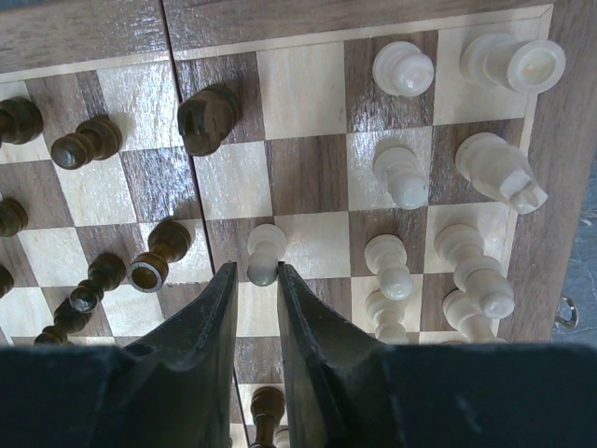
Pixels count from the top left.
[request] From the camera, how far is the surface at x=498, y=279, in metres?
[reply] ~0.13 m
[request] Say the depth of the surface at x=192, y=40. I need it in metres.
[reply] ~0.13 m
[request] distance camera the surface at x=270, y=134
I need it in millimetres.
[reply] ~147 mm
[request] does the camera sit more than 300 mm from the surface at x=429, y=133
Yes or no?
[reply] No
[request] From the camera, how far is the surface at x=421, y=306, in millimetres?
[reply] ~178 mm
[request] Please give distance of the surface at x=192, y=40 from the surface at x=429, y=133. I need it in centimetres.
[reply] ~9 cm
